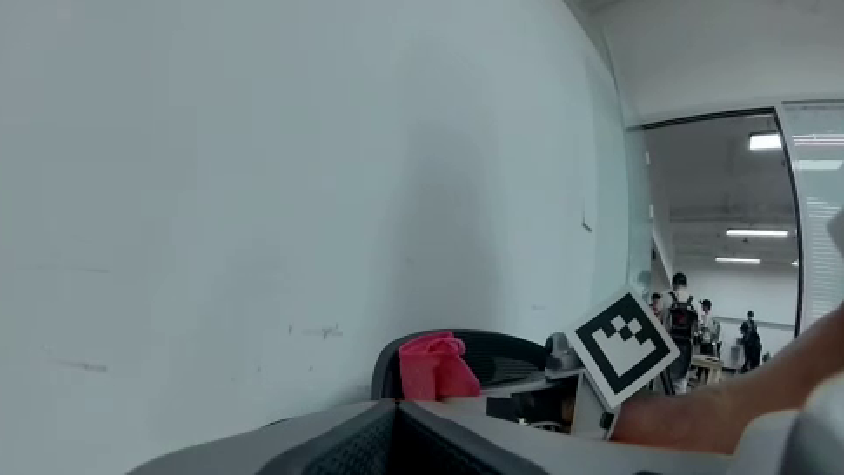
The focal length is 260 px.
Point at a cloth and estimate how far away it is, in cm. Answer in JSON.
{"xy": [435, 364], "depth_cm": 21.4}
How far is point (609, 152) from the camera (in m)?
0.916
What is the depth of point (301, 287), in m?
0.304
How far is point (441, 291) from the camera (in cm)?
41.6
